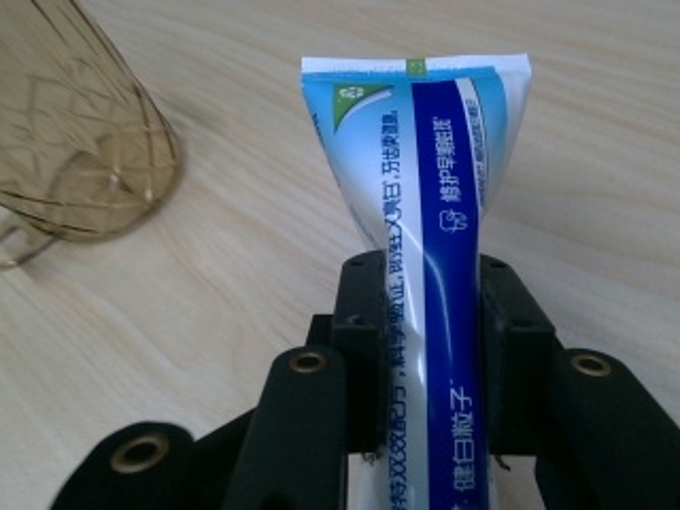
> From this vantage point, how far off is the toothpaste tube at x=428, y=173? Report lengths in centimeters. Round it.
Around 9 cm
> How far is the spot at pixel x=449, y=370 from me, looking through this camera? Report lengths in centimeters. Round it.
Around 8 cm
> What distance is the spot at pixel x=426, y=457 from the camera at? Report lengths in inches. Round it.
Around 3 in
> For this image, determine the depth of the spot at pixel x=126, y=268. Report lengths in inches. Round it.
Around 8 in
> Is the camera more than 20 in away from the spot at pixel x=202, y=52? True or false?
False
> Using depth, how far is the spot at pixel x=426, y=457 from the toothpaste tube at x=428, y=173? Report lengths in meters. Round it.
Around 0.05 m
